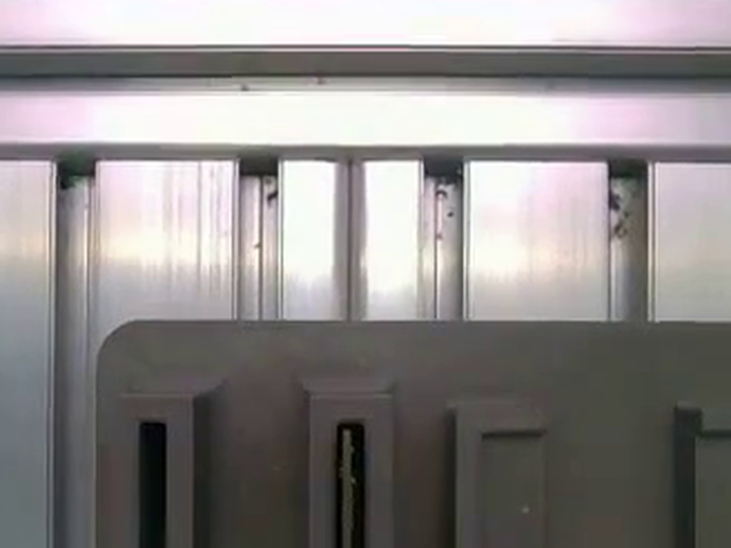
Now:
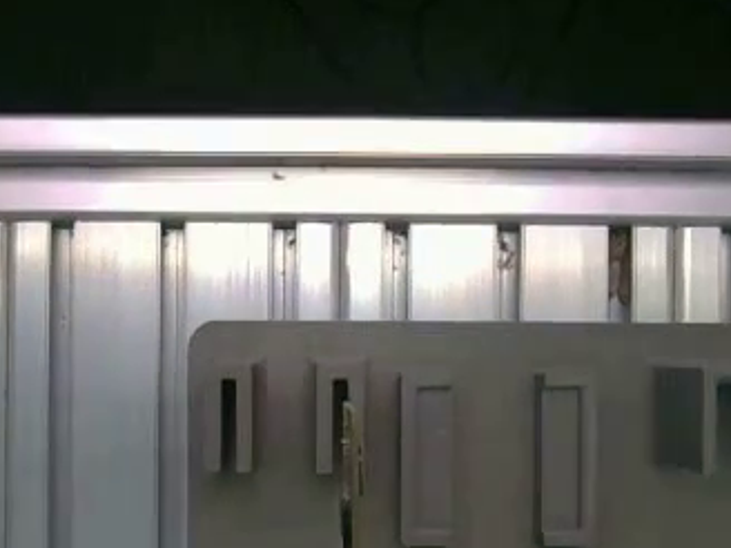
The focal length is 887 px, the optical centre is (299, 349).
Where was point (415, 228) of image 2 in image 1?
[474, 168]
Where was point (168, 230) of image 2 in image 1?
[70, 177]
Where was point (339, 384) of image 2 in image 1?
[350, 429]
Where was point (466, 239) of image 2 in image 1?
[558, 185]
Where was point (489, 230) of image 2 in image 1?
[595, 170]
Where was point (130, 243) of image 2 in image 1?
[7, 195]
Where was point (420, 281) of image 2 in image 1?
[482, 254]
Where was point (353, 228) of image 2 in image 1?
[371, 169]
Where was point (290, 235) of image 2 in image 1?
[270, 182]
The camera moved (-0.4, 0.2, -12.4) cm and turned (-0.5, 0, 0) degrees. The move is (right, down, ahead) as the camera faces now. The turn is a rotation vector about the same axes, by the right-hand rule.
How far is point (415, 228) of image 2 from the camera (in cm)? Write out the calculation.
Match in image 1: (474, 168)
Lens distortion: small
Without the rotation = (474, 168) rotated by (0.5, 0, 0) degrees = (474, 160)
Shift in y = 160 - 228 = -68 px
Pixels from centre = 160 - 349 = -189 px
Depth = (focal length · move down - pixels from centre · move ahead) / shift = (887 · 0.2 - (-189) · (-12.4)) / (-68) = (177.4 - 2343.6) / (-68) = -2166.2 / (-68) = 31.9 cm
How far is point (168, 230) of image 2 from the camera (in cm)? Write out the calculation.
Match in image 1: (70, 177)
Lens distortion: small
Without the rotation = (70, 177) rotated by (0.5, 0, 0) degrees = (70, 169)
Shift in x = 70 - 168 = -98 px
Pixels from centre = 70 - 299 = -229 px
Depth = (focal length · move right - pixels from centre · move ahead) / shift = (887 · (-0.4) - (-229) · (-12.4)) / (-98) = (-354.8 - 2839.6) / (-98) = -3194.4 / (-98) = 32.6 cm
